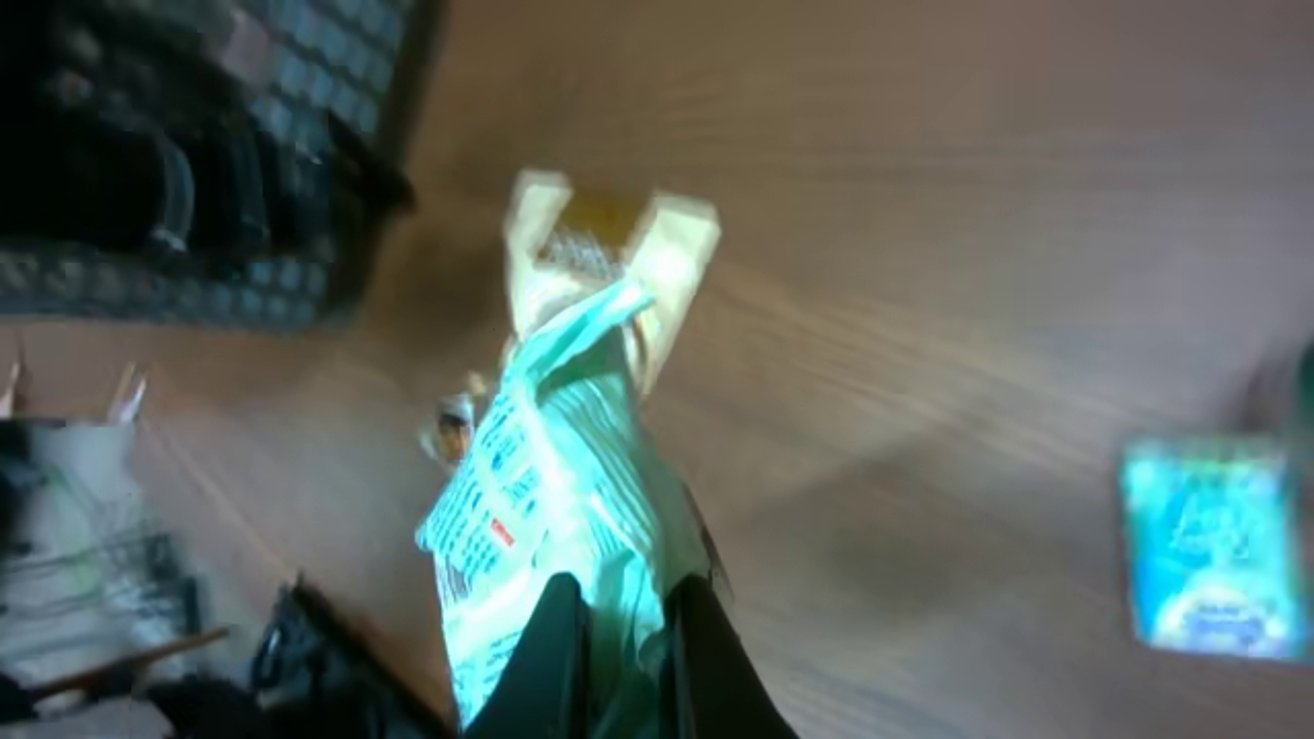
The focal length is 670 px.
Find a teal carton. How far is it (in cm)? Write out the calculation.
Pixel: (1212, 553)
Endpoints: (1201, 436), (1222, 653)
Size in pixels = √((1222 - 1201)² + (653 - 436)²) = 218 px
Actual size ≈ 8.8 cm
Depth = focal length × actual size / size in pixels = 670 × 8.8 / 218 = 27.0 cm
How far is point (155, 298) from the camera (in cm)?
44.7
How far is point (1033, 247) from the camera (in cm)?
32.7
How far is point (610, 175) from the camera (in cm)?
47.1
